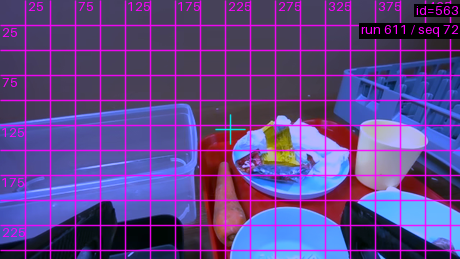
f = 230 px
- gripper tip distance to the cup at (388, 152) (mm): 280
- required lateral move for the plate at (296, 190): right
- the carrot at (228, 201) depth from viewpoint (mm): 280
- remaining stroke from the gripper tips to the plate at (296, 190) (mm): 186
